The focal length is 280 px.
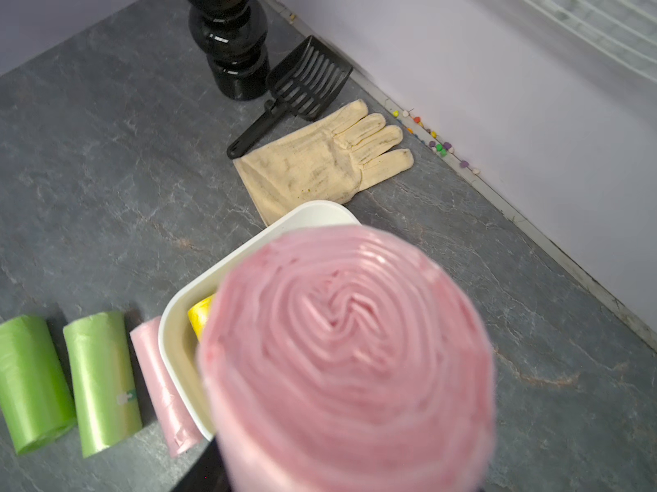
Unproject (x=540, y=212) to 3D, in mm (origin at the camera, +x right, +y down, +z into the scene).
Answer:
(281, -41, 372)

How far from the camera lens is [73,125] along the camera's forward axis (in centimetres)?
40.7

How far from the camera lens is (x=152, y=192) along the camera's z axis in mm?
385

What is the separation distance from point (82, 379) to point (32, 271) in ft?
0.568

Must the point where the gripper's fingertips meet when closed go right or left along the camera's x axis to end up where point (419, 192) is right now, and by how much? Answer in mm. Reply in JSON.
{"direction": "right", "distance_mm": 136}

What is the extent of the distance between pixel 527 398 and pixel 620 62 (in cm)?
33.8

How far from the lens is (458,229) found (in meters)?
0.401

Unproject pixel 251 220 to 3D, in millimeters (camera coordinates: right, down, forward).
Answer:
(-107, -34, 383)

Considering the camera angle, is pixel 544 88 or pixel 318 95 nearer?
pixel 544 88

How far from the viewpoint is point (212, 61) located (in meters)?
0.379

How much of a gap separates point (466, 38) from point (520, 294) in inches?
12.21

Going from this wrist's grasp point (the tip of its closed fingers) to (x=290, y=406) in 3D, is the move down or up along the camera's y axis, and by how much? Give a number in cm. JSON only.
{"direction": "up", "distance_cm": 2.1}

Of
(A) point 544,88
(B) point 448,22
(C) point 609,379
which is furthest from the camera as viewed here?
(C) point 609,379

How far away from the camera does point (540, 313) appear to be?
0.377m

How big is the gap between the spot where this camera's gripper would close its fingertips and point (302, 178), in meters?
0.336

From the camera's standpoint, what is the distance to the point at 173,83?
0.437 m

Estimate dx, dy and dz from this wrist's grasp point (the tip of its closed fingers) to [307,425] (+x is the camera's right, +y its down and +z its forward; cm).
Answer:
(-0.2, -1.8, -4.5)

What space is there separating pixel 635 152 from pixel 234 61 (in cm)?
45.3

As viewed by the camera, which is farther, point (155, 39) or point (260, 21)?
point (155, 39)

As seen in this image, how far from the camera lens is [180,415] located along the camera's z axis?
0.278 m

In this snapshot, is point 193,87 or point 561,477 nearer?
point 561,477

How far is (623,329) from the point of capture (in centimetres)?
38.0

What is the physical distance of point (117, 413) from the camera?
0.286 meters

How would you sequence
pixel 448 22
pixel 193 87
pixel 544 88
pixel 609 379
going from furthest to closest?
pixel 193 87 → pixel 609 379 → pixel 448 22 → pixel 544 88

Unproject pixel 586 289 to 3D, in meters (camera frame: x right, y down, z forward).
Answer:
(0.351, 0.055, 0.386)

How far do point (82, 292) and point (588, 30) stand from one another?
0.594 m

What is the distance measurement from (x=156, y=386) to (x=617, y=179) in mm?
515
